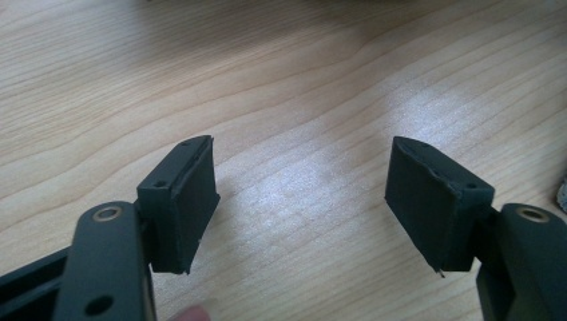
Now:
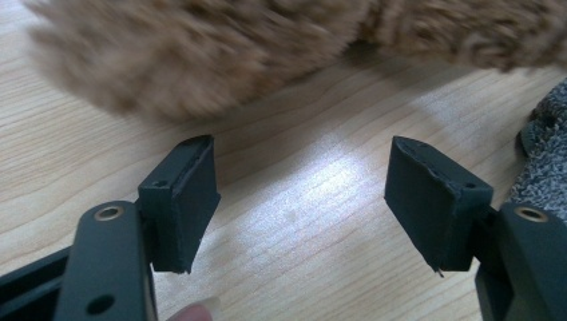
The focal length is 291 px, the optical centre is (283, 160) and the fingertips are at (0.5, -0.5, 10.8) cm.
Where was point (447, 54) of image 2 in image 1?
out of view
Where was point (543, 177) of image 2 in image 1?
out of view
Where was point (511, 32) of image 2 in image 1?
out of view
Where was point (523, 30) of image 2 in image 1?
out of view
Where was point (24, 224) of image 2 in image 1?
[47, 179]
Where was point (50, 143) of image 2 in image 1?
[70, 99]
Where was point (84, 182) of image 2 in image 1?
[106, 139]
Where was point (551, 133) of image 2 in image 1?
out of view
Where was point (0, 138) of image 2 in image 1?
[20, 94]
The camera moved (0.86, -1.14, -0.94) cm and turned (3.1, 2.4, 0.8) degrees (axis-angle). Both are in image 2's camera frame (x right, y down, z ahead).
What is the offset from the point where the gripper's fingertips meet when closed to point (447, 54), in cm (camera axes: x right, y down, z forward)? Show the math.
Match in image 1: out of view, so can't triangulate
Estimated depth: about 12.8 cm
Right of the camera = (x - centre x) * depth / focal length = (447 - 283) * 12.8 / 291 = 7.2 cm
Down from the camera = (y - centre y) * depth / focal length = (54 - 160) * 12.8 / 291 = -4.7 cm
Offset = (right, down, depth) - fingertips = (7.2, -4.7, 12.8) - (0.5, -0.5, 10.8) = (6.7, -4.2, 2.0) cm
Would closing now pinch that exact spot? no
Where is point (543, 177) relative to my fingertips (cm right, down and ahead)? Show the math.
Match in image 1: out of view, so can't triangulate
Estimated depth: about 12.0 cm
Right of the camera = (x - centre x) * depth / focal length = (543 - 283) * 12.0 / 291 = 10.7 cm
Down from the camera = (y - centre y) * depth / focal length = (177 - 160) * 12.0 / 291 = 0.7 cm
Offset = (right, down, depth) - fingertips = (10.7, 0.7, 12.0) - (0.5, -0.5, 10.8) = (10.2, 1.2, 1.2) cm
Would closing now pinch that exact spot? no
